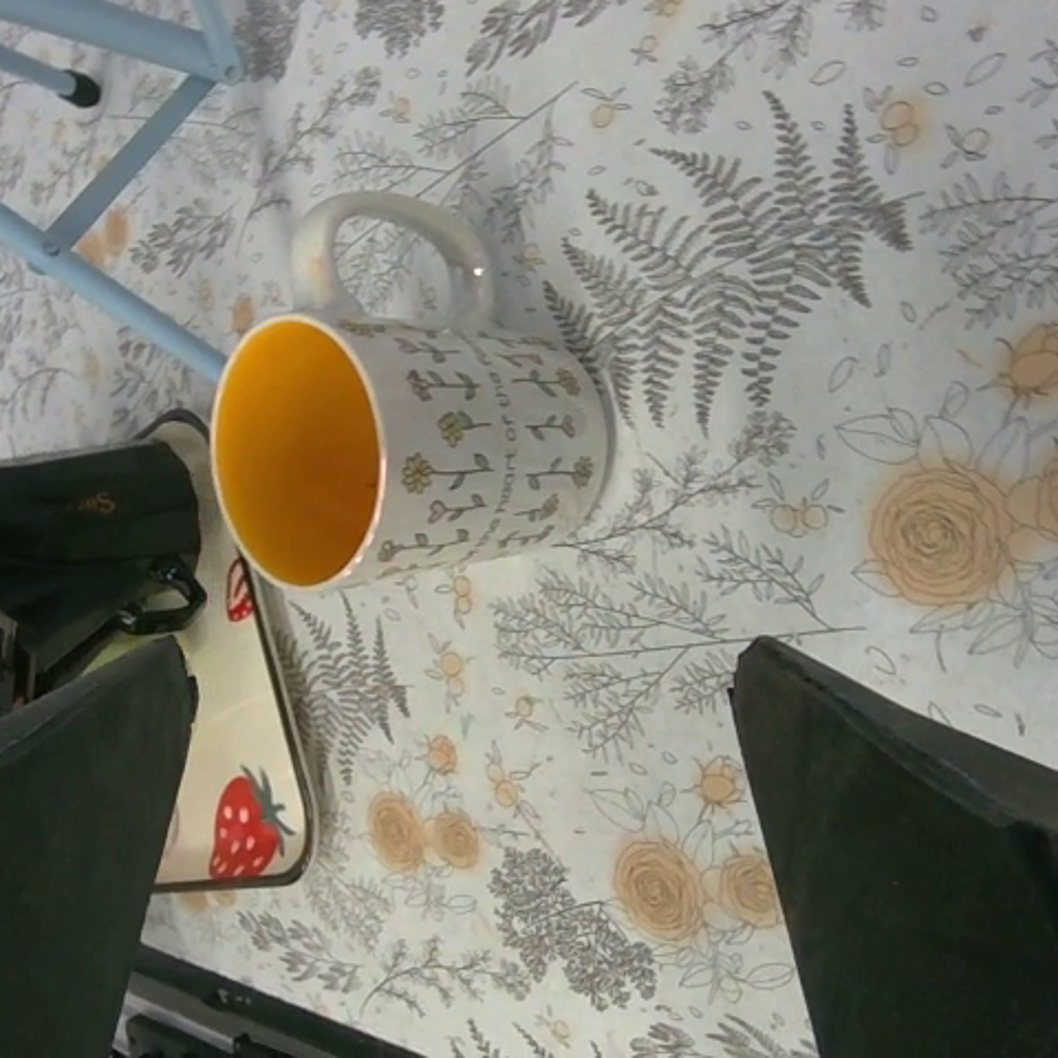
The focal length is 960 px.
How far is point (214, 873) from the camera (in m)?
0.56
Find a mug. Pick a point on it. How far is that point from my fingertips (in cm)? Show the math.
Where the fingertips would meet: pixel (460, 657), depth ≈ 14.9 cm
Mug: pixel (406, 435), depth ≈ 27.5 cm
Forward = object depth - fingertip depth = 27.5 - 14.9 = 12.6 cm
Right of the fingertips ≈ -1.6 cm
Down from the fingertips ≈ -4.8 cm
Distance = √(forward² + right² + down²) = √(12.6² + (-1.6)² + (-4.8)²) = 13.6 cm
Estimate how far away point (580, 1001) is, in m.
0.40
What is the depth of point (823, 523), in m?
0.31
